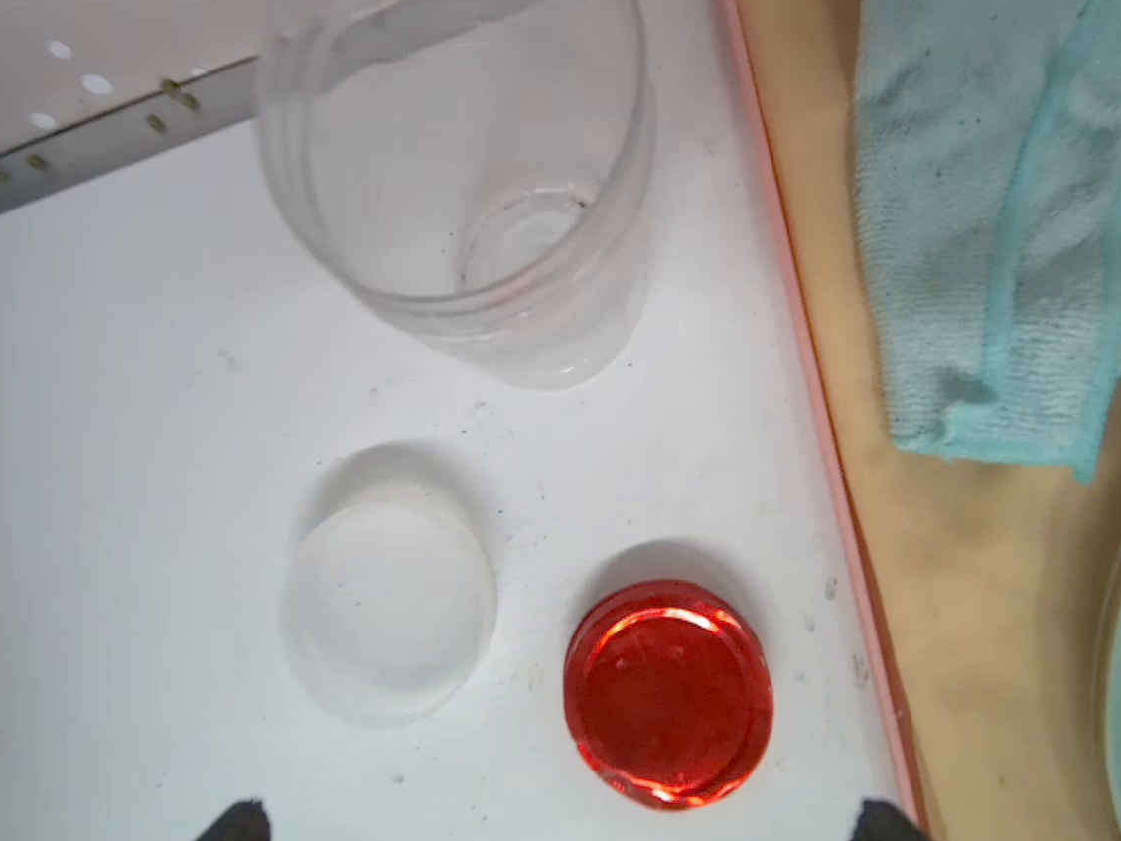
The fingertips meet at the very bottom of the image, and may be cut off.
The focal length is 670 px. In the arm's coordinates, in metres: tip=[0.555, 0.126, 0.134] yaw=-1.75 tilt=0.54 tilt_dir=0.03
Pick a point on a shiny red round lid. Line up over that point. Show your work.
Shiny red round lid: at (667, 679)
Going straight down, the gripper lands at: (602, 658)
Offset right in the picture ≈ 0.019 m
Offset up in the picture ≈ -0.005 m
Picture right, in the arm's axes = (cos(yaw), sin(yaw)) = (cos(-1.75), sin(-1.75)) = (-0.178, -0.984)
Picture up, in the arm's axes = (-sin(yaw), cos(yaw)) = (0.984, -0.178)
Move = offset right × picture right + offset up × picture up = 0.019 × (-0.178, -0.984) + (-0.005) × (0.984, -0.178) = (-0.008, -0.018) m
New position = tip + move = (0.555, 0.126) + (-0.008, -0.018) = (0.547, 0.108) m
Length of the move = √((-0.008)² + (-0.018)²) = 0.01970 m
Lined up already (within 0.02 m)? 0.01970 < 0.02, so yes
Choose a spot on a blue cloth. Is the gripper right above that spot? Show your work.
Blue cloth: at (1078, 1)
Going straight down, the gripper lands at: (602, 658)
Offset right in the picture ≈ 0.115 m
Offset up in the picture ≈ 0.158 m
Picture right, in the arm's axes = (cos(yaw), sin(yaw)) = (cos(-1.75), sin(-1.75)) = (-0.178, -0.984)
Picture up, in the arm's axes = (-sin(yaw), cos(yaw)) = (0.984, -0.178)
Move = offset right × picture right + offset up × picture up = 0.115 × (-0.178, -0.984) + 0.158 × (0.984, -0.178) = (0.135, -0.141) m
New position = tip + move = (0.555, 0.126) + (0.135, -0.141) = (0.690, -0.015) m
Length of the move = √(0.135² + (-0.141)²) = 0.195 m
Lined up (within 0.02 m)? 0.195 ≥ 0.02, so no
